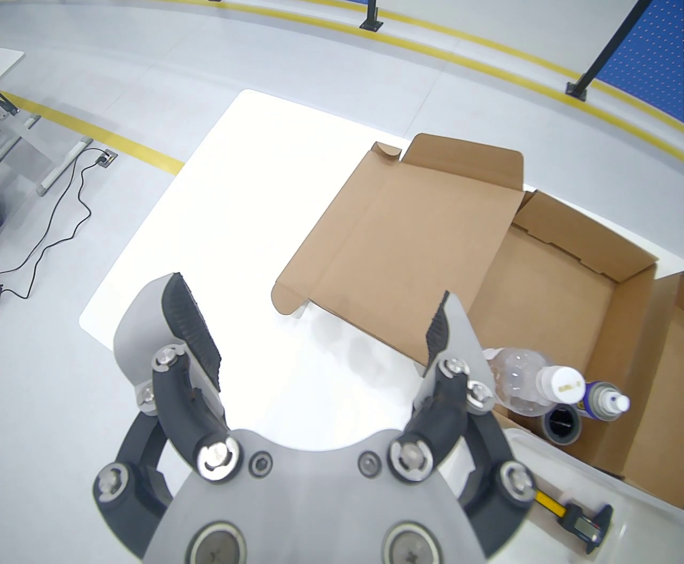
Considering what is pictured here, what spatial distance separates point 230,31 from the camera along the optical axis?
1.855 meters

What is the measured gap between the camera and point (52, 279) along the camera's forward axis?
1.346m

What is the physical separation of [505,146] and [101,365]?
7.995 ft

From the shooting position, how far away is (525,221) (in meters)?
0.406

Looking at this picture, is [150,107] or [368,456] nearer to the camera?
[368,456]

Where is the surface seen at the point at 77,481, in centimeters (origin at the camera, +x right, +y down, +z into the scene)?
(-113.1, 90.2, 104.3)

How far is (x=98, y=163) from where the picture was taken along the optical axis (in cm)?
154.0

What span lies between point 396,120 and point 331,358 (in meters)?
1.631

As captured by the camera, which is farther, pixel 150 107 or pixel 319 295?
pixel 150 107

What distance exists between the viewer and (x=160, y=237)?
18.75 inches

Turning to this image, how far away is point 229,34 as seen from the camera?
1835 millimetres

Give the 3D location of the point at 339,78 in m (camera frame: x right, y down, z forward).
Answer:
(0.104, -1.369, 1.641)

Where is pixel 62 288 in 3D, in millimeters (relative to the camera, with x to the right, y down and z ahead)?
(-1444, 21, 1324)

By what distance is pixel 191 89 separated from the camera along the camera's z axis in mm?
1665

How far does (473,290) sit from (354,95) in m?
1.741

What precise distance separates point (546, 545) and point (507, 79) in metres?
2.284

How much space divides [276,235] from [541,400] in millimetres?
417

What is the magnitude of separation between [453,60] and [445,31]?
32.7 centimetres

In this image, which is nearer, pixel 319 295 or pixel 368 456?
pixel 368 456

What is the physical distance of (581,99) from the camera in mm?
1455

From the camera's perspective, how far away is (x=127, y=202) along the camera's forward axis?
143.7 cm

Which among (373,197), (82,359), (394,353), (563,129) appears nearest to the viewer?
(394,353)

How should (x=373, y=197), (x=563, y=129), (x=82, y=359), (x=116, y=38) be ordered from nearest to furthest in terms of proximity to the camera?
(x=373, y=197), (x=82, y=359), (x=563, y=129), (x=116, y=38)
